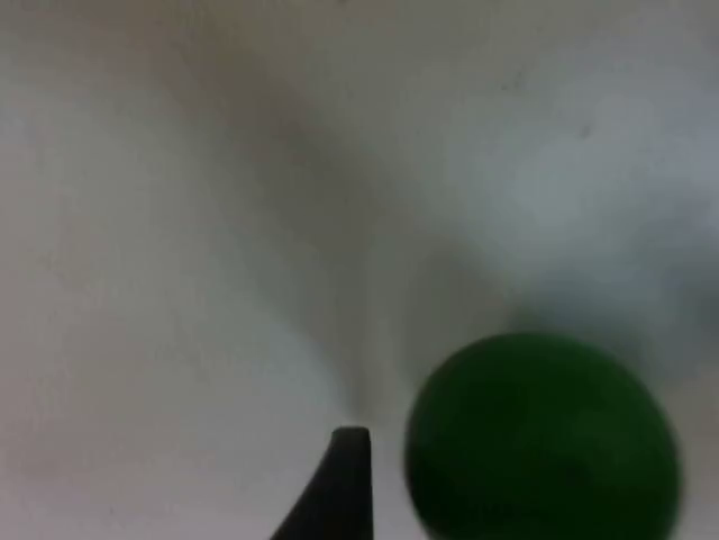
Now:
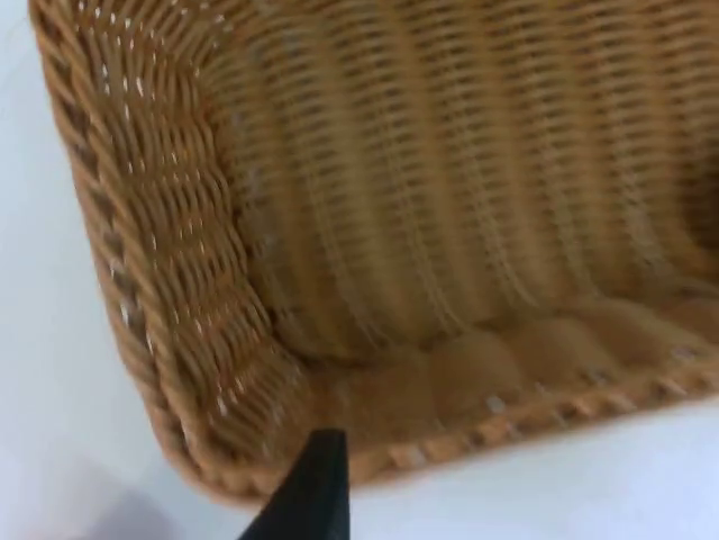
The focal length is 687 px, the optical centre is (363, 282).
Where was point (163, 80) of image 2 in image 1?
out of view
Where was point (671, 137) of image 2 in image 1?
out of view
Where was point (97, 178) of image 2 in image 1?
out of view
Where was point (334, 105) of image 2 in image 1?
out of view
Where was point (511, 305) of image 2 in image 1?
out of view
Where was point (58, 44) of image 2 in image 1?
out of view
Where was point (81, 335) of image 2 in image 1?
out of view
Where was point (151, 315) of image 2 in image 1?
out of view
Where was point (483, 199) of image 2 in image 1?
out of view
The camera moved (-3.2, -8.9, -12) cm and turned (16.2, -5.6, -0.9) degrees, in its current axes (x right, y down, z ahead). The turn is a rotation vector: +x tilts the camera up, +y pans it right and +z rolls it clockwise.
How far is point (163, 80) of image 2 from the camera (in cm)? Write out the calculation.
Same point in image 1: out of view, so can't triangulate
Depth: about 23.8 cm
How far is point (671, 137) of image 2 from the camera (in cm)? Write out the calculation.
Same point in image 1: out of view, so can't triangulate
Depth: about 23.4 cm
